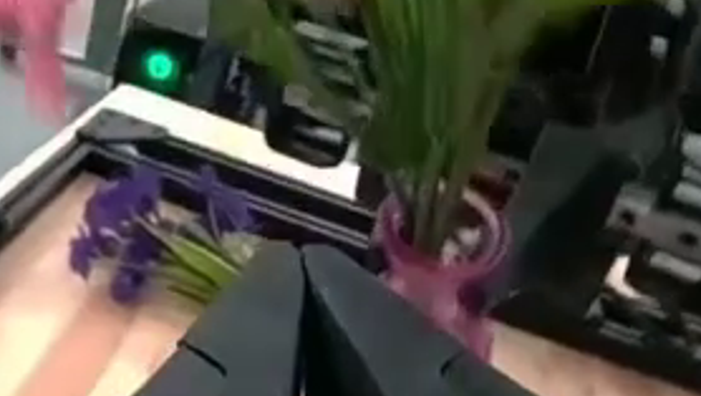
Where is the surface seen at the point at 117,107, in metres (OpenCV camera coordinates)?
(-0.220, -0.085, 0.743)

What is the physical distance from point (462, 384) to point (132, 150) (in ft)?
2.000

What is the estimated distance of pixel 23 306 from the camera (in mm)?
468

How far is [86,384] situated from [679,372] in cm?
43.3

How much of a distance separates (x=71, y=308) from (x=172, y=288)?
7.2cm

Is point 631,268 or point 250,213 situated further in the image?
point 250,213

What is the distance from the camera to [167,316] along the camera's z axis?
1.658ft

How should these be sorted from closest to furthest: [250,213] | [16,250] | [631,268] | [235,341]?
[235,341] < [631,268] < [16,250] < [250,213]

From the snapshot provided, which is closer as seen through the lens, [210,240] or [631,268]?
[631,268]

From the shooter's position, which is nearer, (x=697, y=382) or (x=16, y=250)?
(x=16, y=250)

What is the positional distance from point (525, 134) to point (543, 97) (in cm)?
1.6

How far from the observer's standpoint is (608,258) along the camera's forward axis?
0.320 meters

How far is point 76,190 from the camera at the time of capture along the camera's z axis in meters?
0.592

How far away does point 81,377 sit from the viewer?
1.434 feet

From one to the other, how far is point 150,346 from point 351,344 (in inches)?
16.58

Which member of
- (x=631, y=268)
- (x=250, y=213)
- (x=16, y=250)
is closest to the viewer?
(x=631, y=268)

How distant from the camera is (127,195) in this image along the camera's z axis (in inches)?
21.27

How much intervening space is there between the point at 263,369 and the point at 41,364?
0.404 metres

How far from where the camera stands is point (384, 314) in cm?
8.5

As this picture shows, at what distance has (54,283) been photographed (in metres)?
0.494

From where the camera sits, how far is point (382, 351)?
77 mm

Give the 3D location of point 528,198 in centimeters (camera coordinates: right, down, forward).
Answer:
(5.7, 0.0, 27.9)

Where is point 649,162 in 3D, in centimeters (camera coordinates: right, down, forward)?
(10.1, -1.3, 29.8)
